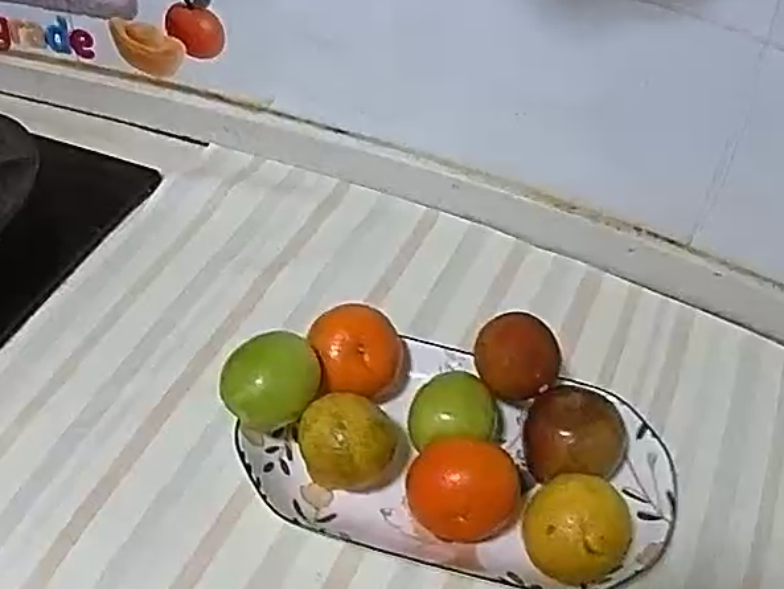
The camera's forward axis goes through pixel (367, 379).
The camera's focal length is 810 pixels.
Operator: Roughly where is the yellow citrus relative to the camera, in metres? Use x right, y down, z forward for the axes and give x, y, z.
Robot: (0.106, 0.072, 0.423)
